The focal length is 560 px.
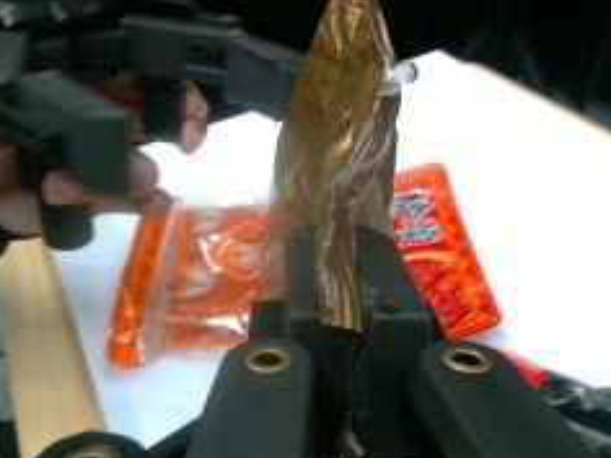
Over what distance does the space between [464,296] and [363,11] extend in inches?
12.21

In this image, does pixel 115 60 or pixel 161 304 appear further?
pixel 161 304

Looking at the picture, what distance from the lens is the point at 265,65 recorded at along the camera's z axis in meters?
0.197

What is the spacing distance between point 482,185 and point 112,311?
0.324 metres

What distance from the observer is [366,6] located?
3.73 inches

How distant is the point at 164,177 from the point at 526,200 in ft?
1.070

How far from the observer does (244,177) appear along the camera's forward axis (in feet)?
1.735

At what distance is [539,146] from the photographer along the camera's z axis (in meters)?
0.538

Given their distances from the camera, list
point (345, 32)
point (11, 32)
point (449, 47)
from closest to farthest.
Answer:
point (345, 32), point (11, 32), point (449, 47)

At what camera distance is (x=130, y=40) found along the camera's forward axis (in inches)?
8.42

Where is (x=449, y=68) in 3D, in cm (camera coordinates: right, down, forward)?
(16.7, -18.7, 66.8)

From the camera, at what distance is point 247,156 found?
55.3cm

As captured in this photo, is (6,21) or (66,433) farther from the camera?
(66,433)

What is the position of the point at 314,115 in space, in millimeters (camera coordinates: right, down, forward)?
(2, -22, 112)

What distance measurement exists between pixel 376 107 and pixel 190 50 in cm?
13.8

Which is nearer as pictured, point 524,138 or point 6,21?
point 6,21

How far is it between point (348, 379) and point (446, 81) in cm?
61.4

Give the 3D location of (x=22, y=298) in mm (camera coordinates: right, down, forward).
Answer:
(-234, 58, 451)

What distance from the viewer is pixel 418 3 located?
1506mm

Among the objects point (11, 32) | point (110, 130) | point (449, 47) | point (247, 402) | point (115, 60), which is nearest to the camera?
point (247, 402)

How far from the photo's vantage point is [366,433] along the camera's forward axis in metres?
0.082

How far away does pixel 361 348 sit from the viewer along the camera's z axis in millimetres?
81

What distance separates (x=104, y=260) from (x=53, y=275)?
2.18 inches
